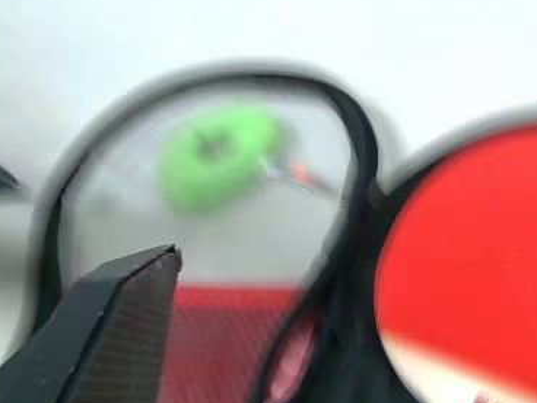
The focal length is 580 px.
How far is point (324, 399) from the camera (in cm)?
22.2
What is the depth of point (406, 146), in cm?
32.1
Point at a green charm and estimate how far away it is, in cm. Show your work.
Location: (212, 161)
Edge pixels: (162, 189), (276, 121)
Size in pixels = √((276 - 162)² + (189 - 121)²) = 133 px
Physical size ≈ 7.7 cm
Depth = focal length · physical size / size in pixels = 580 · 7.7 / 133 = 33.6 cm
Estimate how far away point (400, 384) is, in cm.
22.4
